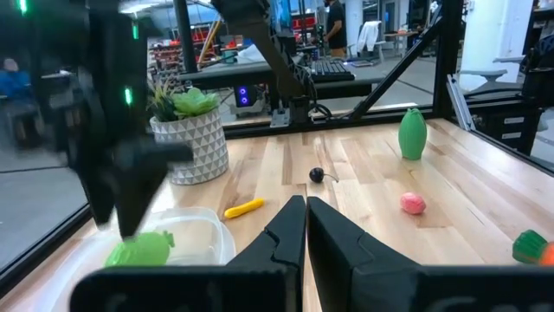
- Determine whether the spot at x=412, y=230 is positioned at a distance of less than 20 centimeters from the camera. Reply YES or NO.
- NO
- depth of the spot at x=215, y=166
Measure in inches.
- 21.8 inches
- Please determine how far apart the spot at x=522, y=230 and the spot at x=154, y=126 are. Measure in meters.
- 0.563 meters
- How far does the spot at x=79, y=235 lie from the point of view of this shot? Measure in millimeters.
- 431 millimeters
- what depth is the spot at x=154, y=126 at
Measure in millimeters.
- 513 millimeters
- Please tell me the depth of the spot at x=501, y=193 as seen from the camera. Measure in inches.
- 15.3 inches
